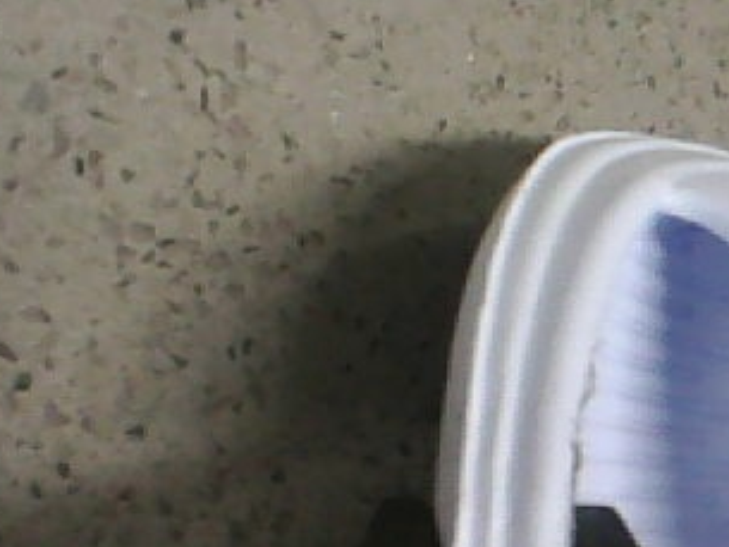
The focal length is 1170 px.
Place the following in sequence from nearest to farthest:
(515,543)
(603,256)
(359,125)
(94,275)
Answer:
1. (515,543)
2. (603,256)
3. (94,275)
4. (359,125)

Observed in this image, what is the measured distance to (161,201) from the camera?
155 mm

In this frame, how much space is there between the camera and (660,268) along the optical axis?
0.462ft

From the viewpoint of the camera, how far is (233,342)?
155 mm

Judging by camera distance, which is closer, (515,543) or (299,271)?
(515,543)

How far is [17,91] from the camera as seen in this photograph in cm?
14.9

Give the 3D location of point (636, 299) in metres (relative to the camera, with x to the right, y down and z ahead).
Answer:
(0.033, 0.003, 0.140)

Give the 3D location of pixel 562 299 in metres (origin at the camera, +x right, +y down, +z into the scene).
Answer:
(0.020, 0.003, 0.119)

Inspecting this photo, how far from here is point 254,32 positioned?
0.551ft

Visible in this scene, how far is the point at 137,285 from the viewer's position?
150 millimetres

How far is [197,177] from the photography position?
158 mm

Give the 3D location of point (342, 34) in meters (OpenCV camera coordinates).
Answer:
(-0.003, -0.035, 0.176)

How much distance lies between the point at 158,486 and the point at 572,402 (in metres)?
0.057

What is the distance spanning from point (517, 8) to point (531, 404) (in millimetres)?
103

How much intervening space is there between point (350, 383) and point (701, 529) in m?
0.051

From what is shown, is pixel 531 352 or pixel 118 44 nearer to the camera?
pixel 531 352

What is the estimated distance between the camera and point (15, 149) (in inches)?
5.79

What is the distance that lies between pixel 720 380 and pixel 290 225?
6.1cm

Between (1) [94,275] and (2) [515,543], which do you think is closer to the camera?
(2) [515,543]

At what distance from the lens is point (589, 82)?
201 millimetres

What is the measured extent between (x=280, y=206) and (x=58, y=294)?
3.3cm

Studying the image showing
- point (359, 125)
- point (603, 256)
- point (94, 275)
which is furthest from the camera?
point (359, 125)
